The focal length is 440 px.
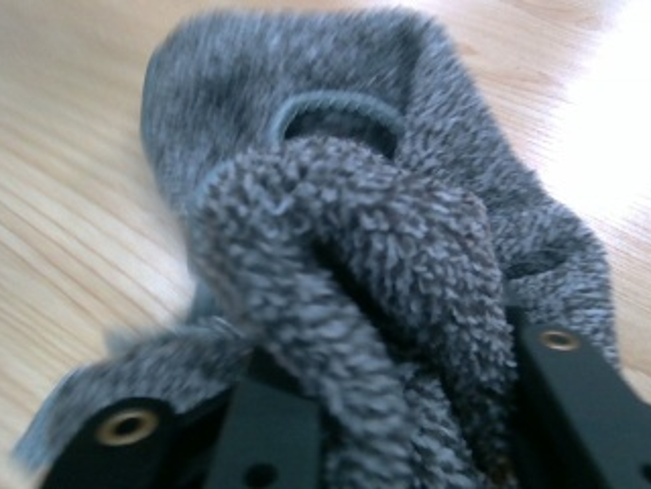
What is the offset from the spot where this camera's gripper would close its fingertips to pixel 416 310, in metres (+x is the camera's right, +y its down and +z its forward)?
(-0.004, 0.004, -0.043)

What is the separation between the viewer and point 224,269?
0.070 meters

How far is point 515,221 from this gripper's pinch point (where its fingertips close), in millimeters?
32

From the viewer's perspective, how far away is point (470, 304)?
6.7cm

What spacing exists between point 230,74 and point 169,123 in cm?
2.5

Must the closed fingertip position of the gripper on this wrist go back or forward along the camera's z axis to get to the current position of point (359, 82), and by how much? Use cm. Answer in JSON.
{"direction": "forward", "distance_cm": 2.7}

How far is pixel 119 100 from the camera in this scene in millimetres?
172

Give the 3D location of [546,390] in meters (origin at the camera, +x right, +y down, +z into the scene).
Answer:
(0.031, 0.021, 0.060)

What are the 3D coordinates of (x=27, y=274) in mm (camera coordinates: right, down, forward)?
(-82, 8, 129)

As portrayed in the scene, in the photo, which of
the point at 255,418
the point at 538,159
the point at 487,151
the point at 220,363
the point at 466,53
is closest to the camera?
the point at 255,418

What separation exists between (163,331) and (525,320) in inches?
3.27

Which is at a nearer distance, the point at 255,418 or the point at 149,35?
the point at 255,418

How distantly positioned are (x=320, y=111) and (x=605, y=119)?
116 mm

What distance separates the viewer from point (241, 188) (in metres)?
0.070

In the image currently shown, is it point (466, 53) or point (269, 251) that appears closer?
point (269, 251)

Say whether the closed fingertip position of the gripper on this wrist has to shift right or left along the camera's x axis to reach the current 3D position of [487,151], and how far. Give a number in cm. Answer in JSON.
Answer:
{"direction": "right", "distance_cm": 2.5}

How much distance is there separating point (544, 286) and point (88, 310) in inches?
4.54

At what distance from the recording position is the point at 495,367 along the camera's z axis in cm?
6.8

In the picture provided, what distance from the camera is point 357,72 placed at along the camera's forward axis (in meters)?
0.140

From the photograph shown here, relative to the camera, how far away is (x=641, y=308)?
0.393ft

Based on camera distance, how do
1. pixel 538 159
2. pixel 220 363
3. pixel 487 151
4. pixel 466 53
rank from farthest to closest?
pixel 466 53 → pixel 538 159 → pixel 487 151 → pixel 220 363

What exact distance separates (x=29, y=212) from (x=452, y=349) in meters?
0.135

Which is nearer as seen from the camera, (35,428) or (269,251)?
(269,251)

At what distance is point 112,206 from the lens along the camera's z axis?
14.3 cm

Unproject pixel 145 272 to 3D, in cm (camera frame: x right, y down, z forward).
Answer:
(-5.0, 0.8, 12.9)

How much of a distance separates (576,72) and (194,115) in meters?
0.160

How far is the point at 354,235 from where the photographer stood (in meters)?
0.067
